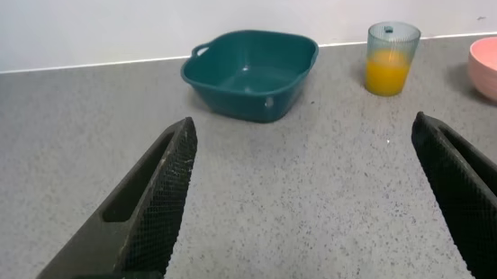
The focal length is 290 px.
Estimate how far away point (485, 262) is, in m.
0.077
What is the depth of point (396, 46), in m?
0.461
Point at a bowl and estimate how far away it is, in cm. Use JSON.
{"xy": [245, 70], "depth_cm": 60.1}
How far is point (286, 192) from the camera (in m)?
0.384
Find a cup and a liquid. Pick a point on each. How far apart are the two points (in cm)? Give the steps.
Cup: at (384, 31), depth ≈ 51.2 cm
Liquid: at (389, 62), depth ≈ 48.0 cm
Offset in the image plane ≈ 6.4 cm
Depth offset = 51.2 - 48.0 = 3.2 cm
Distance = √(offset in the image plane² + depth offset²) = √(6.4² + 3.2²) = 7.2 cm
